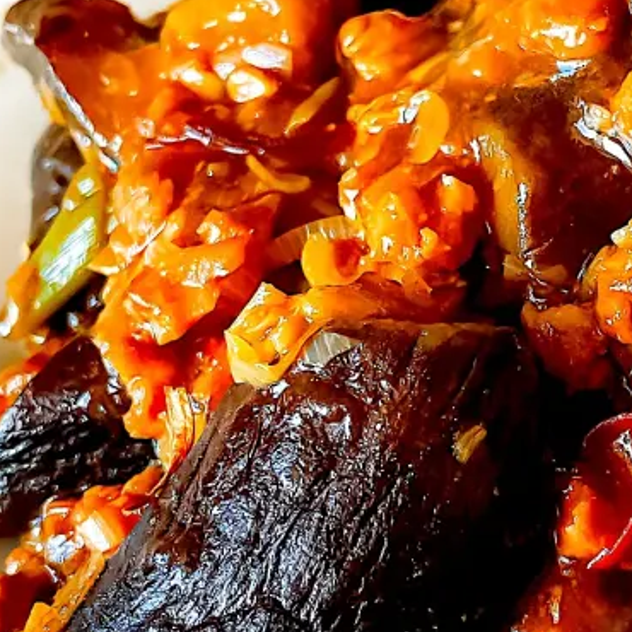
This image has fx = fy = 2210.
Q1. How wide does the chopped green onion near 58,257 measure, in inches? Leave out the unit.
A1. 0.3

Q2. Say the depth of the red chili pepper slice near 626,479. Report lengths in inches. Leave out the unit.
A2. 9.3

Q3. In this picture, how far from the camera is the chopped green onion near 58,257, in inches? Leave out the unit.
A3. 11.4

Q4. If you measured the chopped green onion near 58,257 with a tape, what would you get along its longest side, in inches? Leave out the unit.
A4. 1.0

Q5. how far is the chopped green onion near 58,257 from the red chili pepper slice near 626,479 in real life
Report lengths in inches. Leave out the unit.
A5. 3.6

